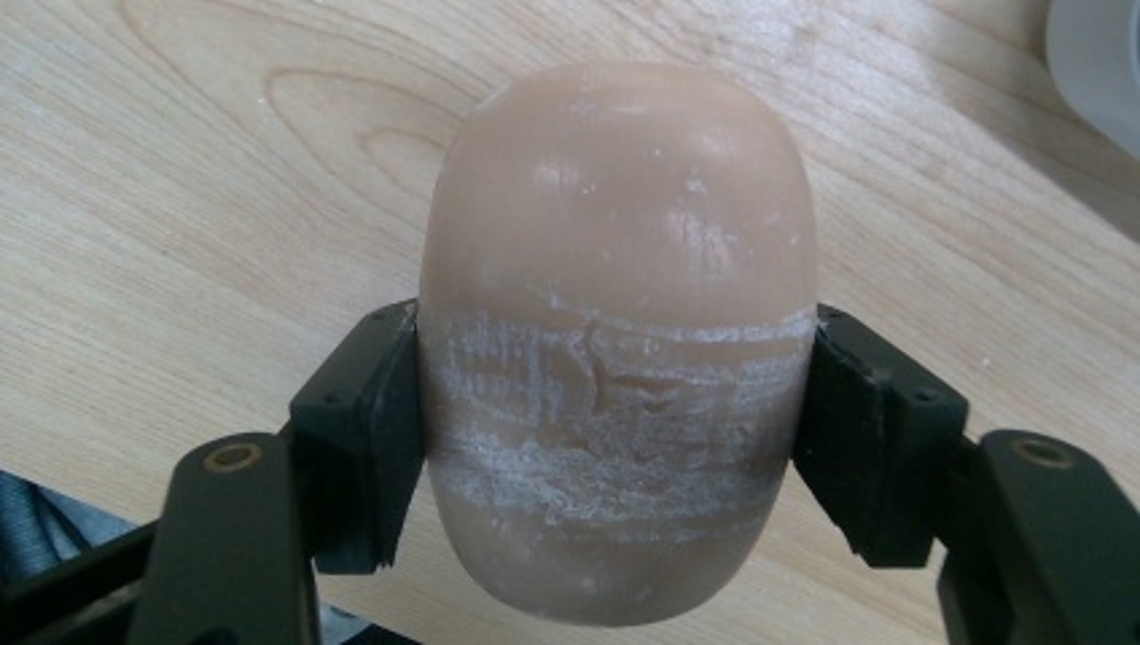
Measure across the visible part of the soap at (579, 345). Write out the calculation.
Actual size ≈ 5.4 cm
Opposite edges: (420, 345), (810, 345)
Size in the image = 810 − 420 = 390 px
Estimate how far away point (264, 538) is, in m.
0.055
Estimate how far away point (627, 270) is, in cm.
6.8
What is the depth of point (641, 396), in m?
0.074
